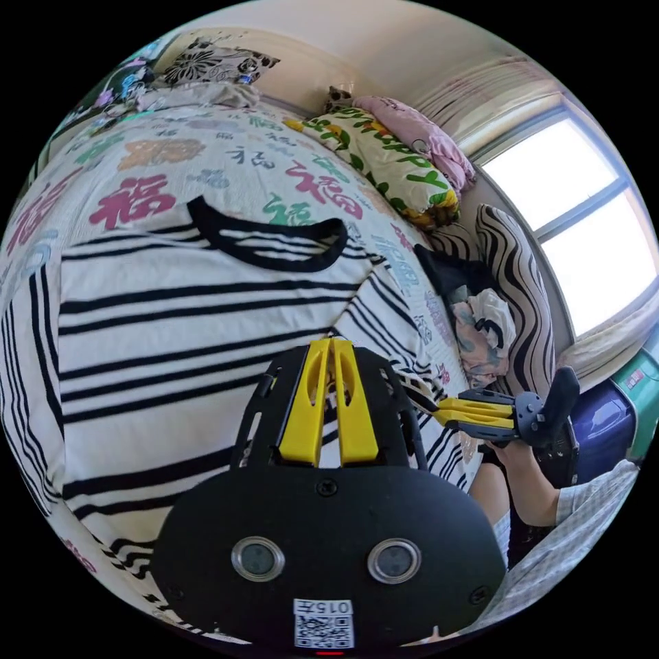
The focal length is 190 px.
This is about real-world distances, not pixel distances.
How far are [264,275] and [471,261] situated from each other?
0.860 meters

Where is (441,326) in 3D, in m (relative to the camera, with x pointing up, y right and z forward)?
(0.027, 0.317, 0.507)

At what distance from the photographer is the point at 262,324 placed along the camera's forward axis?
0.634 feet

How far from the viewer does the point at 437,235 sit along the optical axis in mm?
877

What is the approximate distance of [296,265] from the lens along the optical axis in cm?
24.1

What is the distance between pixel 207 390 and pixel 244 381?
0.113ft

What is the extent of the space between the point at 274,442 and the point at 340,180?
28.68 inches

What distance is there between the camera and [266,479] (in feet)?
0.154

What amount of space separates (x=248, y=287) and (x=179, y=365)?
0.107 meters

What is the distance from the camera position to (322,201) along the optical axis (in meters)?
0.376

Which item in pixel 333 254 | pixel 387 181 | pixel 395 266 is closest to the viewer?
pixel 333 254

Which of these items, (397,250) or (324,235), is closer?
(324,235)

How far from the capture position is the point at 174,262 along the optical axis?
0.152m

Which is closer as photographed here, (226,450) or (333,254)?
(226,450)

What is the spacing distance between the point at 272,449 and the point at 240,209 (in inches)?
12.32

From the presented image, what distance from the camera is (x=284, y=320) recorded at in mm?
209

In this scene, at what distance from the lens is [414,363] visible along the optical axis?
13.02 inches

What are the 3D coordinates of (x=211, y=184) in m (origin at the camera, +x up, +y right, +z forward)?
(0.252, -0.201, 0.223)

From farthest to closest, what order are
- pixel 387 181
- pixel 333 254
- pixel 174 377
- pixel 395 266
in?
pixel 387 181
pixel 395 266
pixel 333 254
pixel 174 377

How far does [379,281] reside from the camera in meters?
0.342

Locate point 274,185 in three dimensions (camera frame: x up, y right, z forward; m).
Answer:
(0.300, -0.115, 0.307)

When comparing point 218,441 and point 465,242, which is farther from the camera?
point 465,242

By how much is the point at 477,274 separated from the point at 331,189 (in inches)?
25.30
